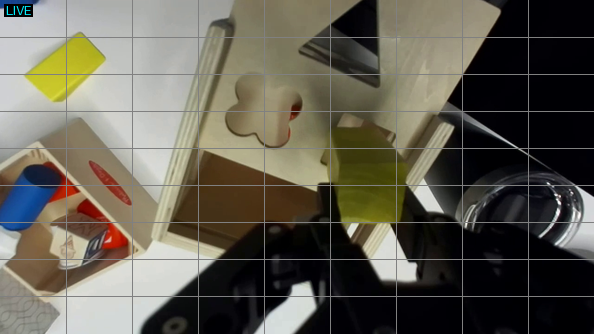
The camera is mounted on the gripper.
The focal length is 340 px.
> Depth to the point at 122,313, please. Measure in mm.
457
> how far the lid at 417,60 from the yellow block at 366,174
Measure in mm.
83
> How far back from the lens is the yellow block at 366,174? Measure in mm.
141
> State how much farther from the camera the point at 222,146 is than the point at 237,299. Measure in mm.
114
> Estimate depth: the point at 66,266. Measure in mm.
349
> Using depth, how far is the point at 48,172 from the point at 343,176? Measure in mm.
298
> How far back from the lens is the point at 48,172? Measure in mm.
310
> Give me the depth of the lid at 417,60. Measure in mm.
184
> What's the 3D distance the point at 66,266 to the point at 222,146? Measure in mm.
264
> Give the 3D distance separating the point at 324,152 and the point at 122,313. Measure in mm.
408
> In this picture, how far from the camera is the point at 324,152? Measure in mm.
210
